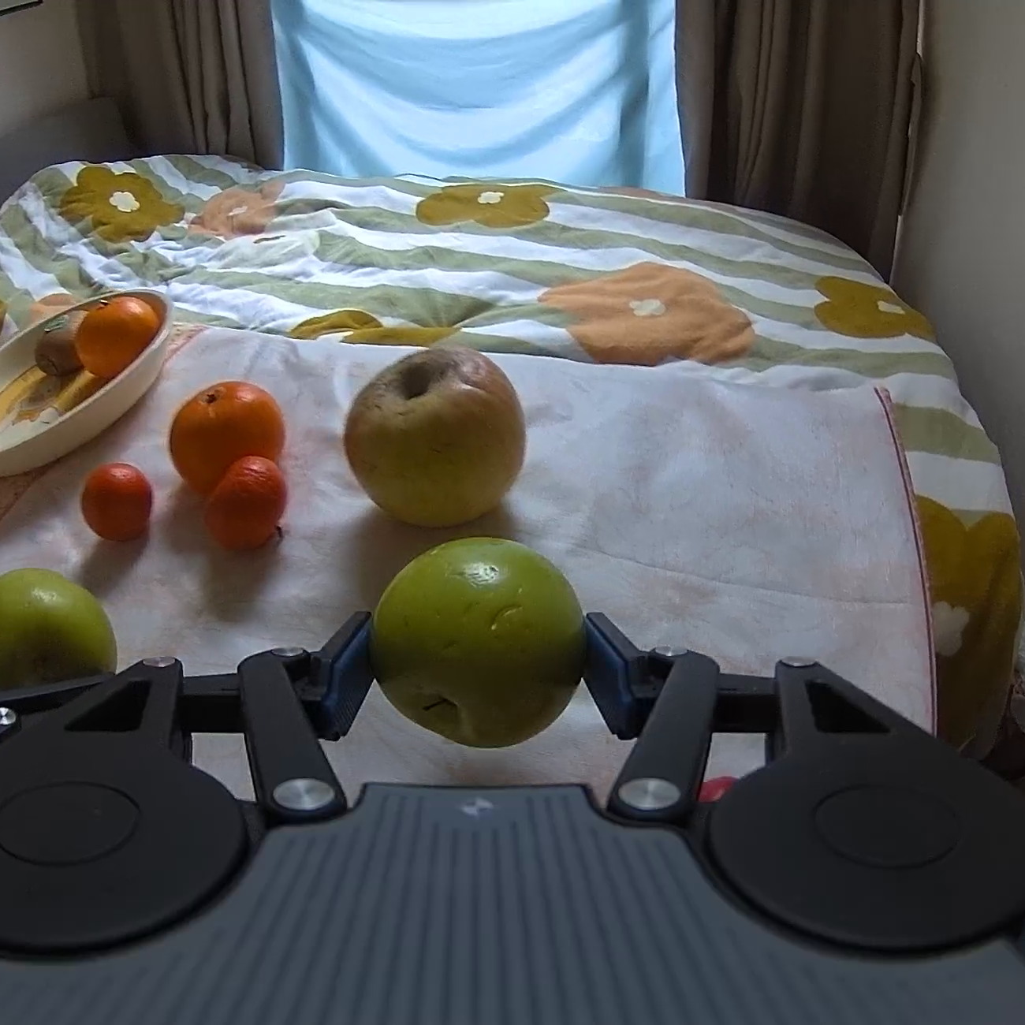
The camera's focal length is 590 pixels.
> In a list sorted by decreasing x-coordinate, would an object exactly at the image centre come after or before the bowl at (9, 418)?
Before.
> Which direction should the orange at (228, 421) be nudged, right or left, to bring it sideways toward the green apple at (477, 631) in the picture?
Right.
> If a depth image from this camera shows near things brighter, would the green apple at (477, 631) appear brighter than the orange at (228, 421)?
Yes.
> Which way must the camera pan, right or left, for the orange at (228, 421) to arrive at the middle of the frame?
Left.
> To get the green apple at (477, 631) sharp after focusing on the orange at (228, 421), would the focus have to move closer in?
Yes.
